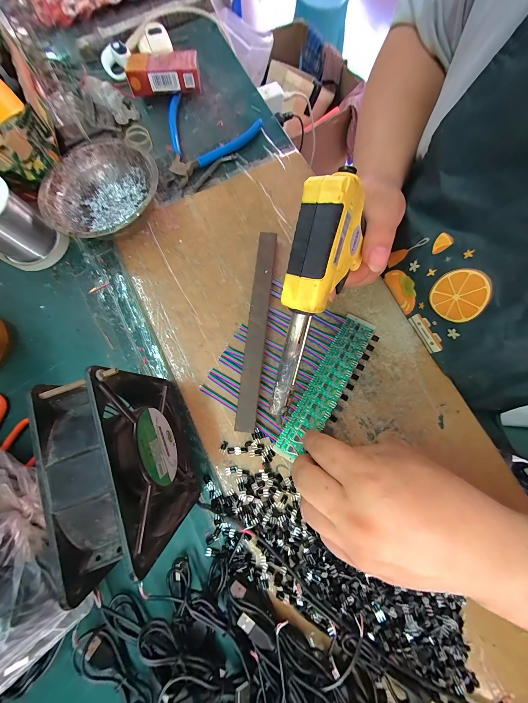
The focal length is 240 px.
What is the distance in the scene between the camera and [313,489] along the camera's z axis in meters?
0.17

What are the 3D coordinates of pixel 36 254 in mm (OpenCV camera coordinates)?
(-268, -114, 282)

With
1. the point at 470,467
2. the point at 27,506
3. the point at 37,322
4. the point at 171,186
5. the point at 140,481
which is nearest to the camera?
the point at 140,481

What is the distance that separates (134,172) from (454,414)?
0.46 metres

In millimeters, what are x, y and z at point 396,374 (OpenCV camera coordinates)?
(141, 25, 256)

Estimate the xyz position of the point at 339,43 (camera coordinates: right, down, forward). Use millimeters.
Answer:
(397, -1623, 1260)

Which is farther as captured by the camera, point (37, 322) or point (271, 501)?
point (37, 322)

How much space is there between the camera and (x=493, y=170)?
17.6cm

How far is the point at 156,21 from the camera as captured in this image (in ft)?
1.08

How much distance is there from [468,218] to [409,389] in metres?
0.16

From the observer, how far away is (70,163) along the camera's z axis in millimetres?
275

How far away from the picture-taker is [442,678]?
7.84 inches

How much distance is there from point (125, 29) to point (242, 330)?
1.573 feet

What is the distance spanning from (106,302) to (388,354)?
323 mm

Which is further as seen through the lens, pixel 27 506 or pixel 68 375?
pixel 68 375

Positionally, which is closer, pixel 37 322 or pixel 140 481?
pixel 140 481

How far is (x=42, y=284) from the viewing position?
0.914 feet

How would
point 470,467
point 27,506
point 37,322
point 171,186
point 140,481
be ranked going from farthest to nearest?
point 171,186
point 37,322
point 470,467
point 27,506
point 140,481

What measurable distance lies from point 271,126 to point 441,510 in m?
0.45

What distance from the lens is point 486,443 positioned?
24.7 cm

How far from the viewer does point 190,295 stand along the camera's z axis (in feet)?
0.90

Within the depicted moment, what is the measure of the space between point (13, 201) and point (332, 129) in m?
0.88

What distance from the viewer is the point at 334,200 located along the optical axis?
0.14 metres
